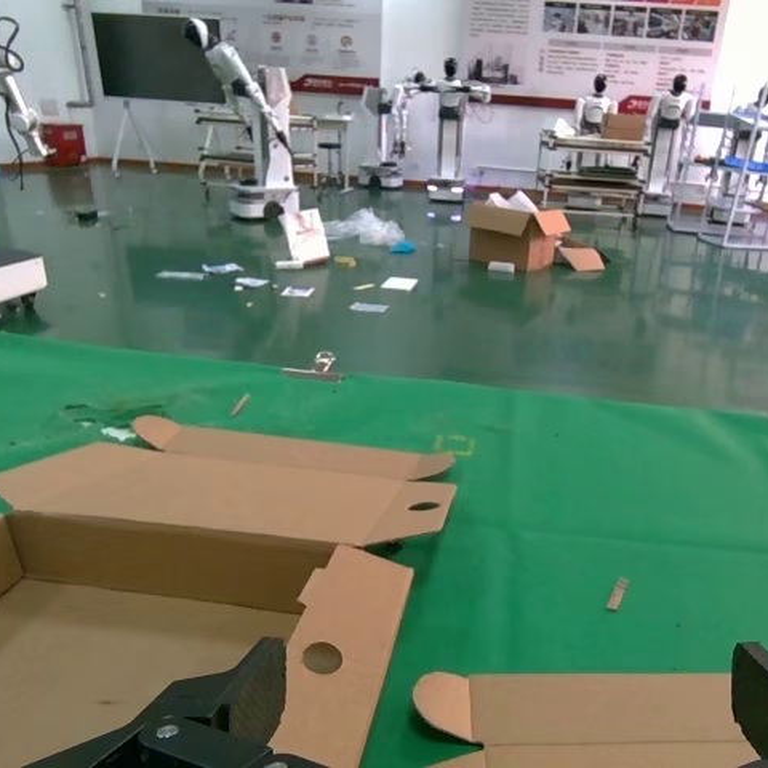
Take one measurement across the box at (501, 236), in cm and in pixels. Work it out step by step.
Actual size ≈ 55.7 cm
Edge pixels: (471, 234), (555, 242)
Size in the image = √((555 - 471)² + (242 - 234)²) = 84 px
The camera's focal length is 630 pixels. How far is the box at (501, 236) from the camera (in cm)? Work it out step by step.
Distance from the camera = focal length · actual size / size in the image = 630 · 55.7 / 84 = 417.8 cm
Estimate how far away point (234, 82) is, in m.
4.40
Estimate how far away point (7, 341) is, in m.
0.78
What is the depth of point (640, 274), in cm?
420.2
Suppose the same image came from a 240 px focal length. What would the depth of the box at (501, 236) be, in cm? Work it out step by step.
Distance from the camera = focal length · actual size / size in the image = 240 · 55.7 / 84 = 159.1 cm
